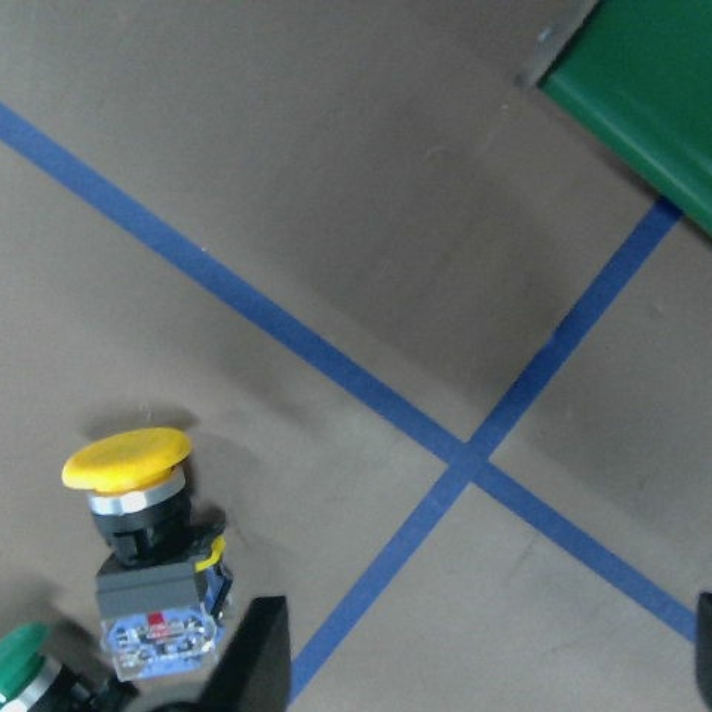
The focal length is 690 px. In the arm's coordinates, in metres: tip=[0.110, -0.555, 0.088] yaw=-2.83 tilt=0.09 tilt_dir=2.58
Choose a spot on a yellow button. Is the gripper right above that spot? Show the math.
Yellow button: at (131, 460)
Going straight down, the gripper lands at: (462, 472)
Error right in the picture ≈ -0.107 m
Error up in the picture ≈ 0.017 m
Picture right, in the arm's axes = (cos(yaw), sin(yaw)) = (cos(-2.83), sin(-2.83)) = (-0.952, -0.307)
Picture up, in the arm's axes = (-sin(yaw), cos(yaw)) = (0.307, -0.952)
Move = error right × picture right + error up × picture up = -0.107 × (-0.952, -0.307) + 0.017 × (0.307, -0.952) = (0.107, 0.017) m
Target = tip + move = (0.110, -0.555) + (0.107, 0.017) = (0.217, -0.538) m
Distance to move = √(0.107² + 0.017²) = 0.108 m
Lined up (within 0.02 m)? 0.108 ≥ 0.02, so no
